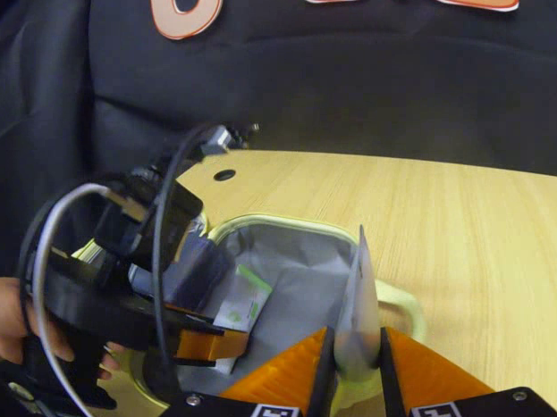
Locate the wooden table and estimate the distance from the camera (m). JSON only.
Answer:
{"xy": [510, 254], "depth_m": 0.317}

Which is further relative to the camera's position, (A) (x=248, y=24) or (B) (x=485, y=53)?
(A) (x=248, y=24)

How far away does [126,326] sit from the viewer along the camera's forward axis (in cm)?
14.1

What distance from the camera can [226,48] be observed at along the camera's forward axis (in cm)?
57.4

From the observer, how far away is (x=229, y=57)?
1.929 ft

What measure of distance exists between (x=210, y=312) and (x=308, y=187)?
1.125 ft

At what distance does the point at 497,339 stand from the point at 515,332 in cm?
2.7

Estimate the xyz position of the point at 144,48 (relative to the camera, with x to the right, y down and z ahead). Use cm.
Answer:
(-41.1, -50.5, 65.0)

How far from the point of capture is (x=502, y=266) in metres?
0.306

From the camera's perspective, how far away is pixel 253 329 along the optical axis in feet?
0.967

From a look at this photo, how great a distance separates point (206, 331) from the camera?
19.4 centimetres

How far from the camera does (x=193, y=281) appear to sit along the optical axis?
0.307m

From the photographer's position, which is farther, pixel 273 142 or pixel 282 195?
pixel 273 142

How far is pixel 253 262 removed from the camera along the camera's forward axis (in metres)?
0.365

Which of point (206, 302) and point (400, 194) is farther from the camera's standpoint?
point (400, 194)

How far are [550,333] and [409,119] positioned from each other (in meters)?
0.504

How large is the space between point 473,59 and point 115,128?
109.7cm

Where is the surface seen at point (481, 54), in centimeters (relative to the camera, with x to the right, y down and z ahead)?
(32.5, -32.1, 35.5)
